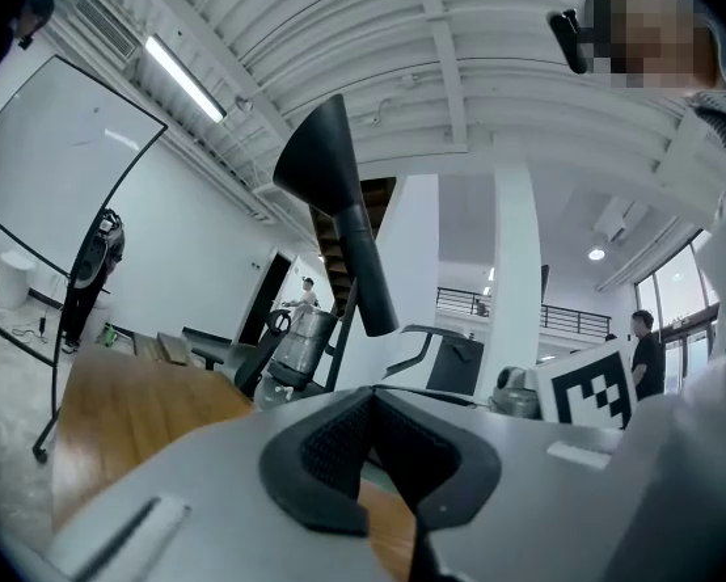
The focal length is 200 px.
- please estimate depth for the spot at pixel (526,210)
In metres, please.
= 0.91
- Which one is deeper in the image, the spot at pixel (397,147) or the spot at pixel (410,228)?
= spot at pixel (410,228)
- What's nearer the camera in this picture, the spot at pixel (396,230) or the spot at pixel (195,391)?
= spot at pixel (195,391)
